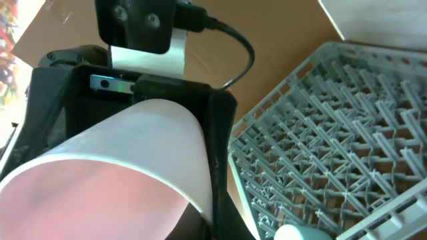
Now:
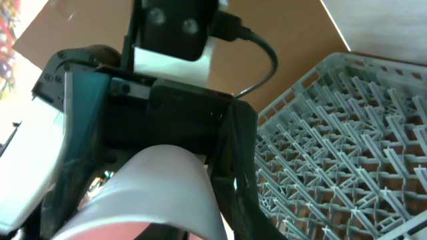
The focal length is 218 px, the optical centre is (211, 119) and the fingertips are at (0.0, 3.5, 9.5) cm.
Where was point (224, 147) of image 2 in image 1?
[208, 132]
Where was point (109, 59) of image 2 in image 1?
[97, 57]
